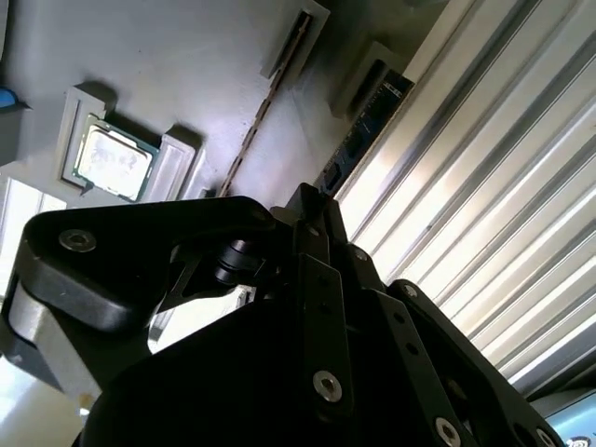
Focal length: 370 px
How far back from the lens is the ram seen at [365, 120], in inches?

5.5

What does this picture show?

A black robot gripper is above a grey surface where computer parts, including a processor, sit in grey holders beside a pale ribbed panel.

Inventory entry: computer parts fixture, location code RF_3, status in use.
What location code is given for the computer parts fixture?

The location code is RF_3.

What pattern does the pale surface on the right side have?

It has long, parallel ridges and grooves.

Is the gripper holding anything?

No, it doesn't appear to be holding anything.

Is point [38, 94] further back in the scene than point [195, 305]? True or false?

false

